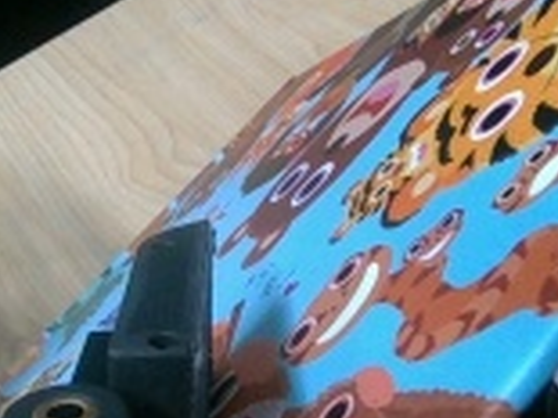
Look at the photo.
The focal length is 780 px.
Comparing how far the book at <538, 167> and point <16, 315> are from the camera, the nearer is the book at <538, 167>.
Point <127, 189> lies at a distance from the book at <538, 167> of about 342 millimeters.
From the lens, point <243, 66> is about 467 millimeters away.
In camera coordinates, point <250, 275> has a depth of 168 millimeters.
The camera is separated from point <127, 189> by 413 millimeters.
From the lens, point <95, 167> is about 434 millimeters away.
